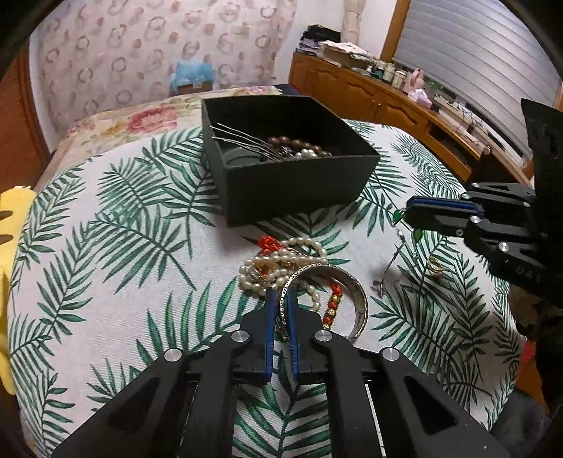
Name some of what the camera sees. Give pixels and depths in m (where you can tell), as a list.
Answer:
- wooden sideboard (387,102): 1.072 m
- pearl strand (281,260)
- black open box (299,186): 0.151 m
- palm-leaf cloth (123,246): 0.134 m
- gold ring (435,266)
- silver bangle (359,303)

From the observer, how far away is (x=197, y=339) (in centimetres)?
11.2

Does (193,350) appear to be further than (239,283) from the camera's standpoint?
No

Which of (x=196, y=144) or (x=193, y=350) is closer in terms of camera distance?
(x=193, y=350)

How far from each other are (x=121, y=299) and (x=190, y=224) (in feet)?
0.254

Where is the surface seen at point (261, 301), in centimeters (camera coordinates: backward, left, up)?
(-13.3, 1.2, -3.9)

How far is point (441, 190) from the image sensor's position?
0.265 meters

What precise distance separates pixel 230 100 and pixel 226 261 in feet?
0.530

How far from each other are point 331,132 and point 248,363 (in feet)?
0.704

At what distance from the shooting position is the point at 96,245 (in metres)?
0.129

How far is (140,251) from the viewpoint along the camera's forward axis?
0.444ft

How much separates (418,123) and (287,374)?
139.7cm

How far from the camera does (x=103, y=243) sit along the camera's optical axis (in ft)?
0.432

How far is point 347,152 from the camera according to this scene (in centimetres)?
19.0

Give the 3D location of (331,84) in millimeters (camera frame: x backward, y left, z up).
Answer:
(-1390, -405, 1259)

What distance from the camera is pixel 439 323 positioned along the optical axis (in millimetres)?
140

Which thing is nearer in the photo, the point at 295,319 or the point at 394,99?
the point at 295,319

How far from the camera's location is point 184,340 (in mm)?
110
